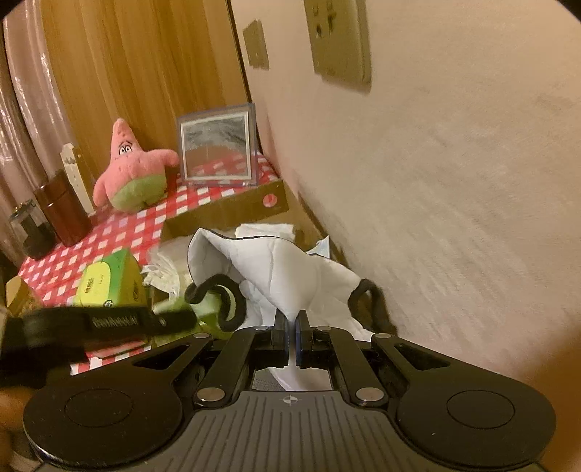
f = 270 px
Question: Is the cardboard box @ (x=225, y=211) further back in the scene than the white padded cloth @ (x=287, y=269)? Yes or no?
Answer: Yes

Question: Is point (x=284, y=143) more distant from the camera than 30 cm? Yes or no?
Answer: Yes

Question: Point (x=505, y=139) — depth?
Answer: Point (x=505, y=139) sits about 6.7 cm away.

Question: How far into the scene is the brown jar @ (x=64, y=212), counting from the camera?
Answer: The brown jar @ (x=64, y=212) sits about 53.0 cm away.

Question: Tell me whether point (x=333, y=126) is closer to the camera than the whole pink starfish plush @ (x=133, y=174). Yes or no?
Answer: Yes

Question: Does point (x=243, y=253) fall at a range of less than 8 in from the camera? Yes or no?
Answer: Yes

